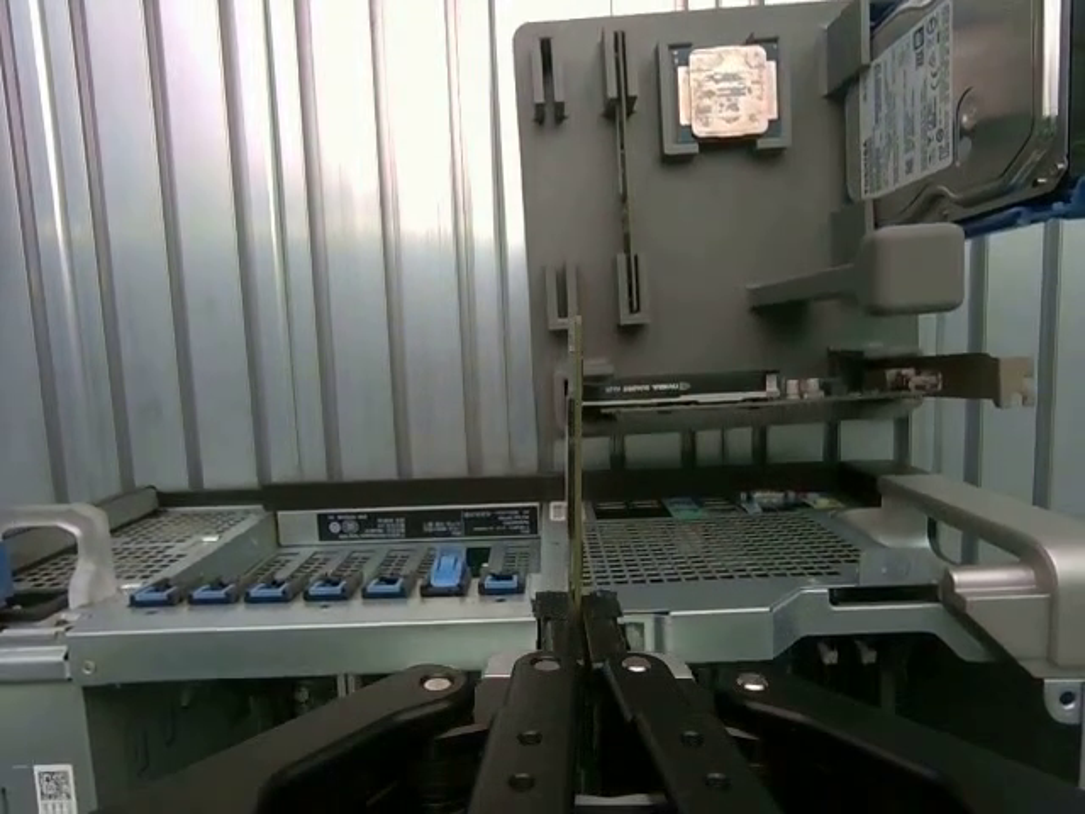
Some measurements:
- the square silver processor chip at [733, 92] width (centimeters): 4
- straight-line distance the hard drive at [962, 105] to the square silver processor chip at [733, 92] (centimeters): 11
